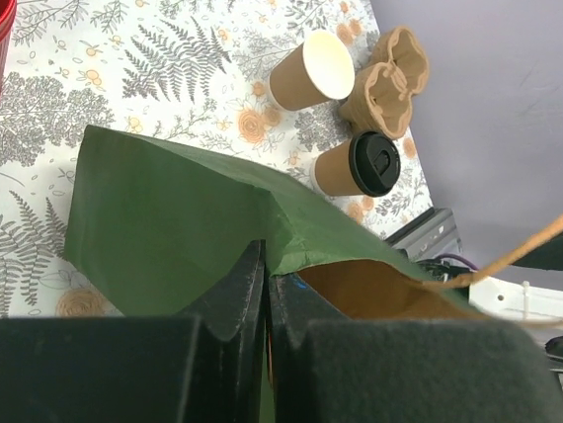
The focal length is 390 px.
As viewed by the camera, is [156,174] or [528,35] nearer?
[156,174]

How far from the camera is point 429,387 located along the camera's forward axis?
0.03 metres

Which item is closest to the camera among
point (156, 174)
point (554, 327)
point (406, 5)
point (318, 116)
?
point (156, 174)

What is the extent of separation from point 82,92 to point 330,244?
33.7cm

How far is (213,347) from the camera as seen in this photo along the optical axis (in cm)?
4.1

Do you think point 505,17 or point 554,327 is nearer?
point 554,327

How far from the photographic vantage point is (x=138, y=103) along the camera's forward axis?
16.02 inches

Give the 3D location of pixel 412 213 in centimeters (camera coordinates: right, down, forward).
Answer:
(24.0, 0.4, 71.8)

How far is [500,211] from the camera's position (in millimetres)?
723

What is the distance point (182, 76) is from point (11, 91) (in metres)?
0.17

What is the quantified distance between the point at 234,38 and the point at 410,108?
297mm

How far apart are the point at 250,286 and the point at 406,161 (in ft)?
2.23

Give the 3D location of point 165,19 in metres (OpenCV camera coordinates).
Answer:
(-0.135, -0.223, 0.439)

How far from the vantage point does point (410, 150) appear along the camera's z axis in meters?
0.74

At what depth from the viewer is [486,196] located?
2.399 feet

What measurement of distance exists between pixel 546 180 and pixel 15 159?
29.57 inches

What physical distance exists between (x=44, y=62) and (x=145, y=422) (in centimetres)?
41.8

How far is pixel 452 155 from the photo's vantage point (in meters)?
0.75

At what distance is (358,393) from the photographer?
30 millimetres

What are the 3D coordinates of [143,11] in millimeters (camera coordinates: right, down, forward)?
(-155, -224, 423)

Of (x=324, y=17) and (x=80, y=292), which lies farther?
(x=324, y=17)

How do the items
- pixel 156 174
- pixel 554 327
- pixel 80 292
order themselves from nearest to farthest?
pixel 156 174 < pixel 80 292 < pixel 554 327

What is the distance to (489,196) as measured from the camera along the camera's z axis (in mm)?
727
